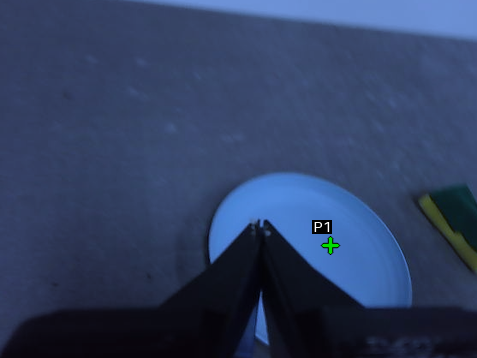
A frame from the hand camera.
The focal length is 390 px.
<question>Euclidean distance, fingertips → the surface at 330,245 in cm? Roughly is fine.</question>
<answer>30 cm away.</answer>
